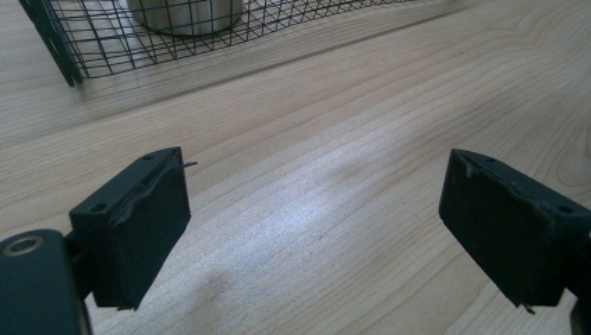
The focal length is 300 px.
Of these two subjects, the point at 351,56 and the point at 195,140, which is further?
the point at 351,56

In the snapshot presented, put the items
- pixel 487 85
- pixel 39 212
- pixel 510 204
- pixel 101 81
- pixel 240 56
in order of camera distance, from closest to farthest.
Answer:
1. pixel 510 204
2. pixel 39 212
3. pixel 101 81
4. pixel 240 56
5. pixel 487 85

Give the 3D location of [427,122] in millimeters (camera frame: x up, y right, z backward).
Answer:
(32, 91, -209)

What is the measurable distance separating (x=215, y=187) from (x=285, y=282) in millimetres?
60

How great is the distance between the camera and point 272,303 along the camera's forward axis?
0.431 feet

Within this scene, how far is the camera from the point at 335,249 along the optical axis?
0.489 ft

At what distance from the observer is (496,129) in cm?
21.5

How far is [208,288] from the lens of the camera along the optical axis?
0.431 ft

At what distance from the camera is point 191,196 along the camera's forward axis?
0.505 feet

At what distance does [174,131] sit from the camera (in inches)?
6.87

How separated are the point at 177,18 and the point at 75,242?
18.9cm

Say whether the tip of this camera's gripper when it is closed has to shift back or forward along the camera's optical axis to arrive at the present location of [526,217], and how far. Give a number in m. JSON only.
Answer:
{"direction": "back", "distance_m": 0.044}

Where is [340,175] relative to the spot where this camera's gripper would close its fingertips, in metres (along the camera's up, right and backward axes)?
(-0.002, 0.016, -0.062)

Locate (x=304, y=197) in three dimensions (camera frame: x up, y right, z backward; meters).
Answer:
(-0.016, 0.005, -0.163)

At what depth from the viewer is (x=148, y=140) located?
0.169 m

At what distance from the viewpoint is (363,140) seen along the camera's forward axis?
0.191 meters

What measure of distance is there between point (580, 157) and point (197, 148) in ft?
0.850

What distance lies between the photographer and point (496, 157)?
0.200 metres

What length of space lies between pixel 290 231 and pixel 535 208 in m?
0.104

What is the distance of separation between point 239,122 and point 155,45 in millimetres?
92

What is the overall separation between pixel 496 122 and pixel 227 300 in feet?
0.714

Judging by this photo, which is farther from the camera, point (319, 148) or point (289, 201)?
point (319, 148)

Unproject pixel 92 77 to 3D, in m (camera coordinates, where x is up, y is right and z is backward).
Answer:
(0.057, -0.127, -0.188)

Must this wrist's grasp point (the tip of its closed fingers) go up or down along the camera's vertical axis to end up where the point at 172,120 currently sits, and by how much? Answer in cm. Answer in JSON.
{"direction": "up", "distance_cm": 3.0}

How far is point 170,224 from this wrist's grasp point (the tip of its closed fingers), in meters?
0.054

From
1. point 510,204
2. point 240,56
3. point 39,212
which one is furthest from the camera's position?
point 240,56
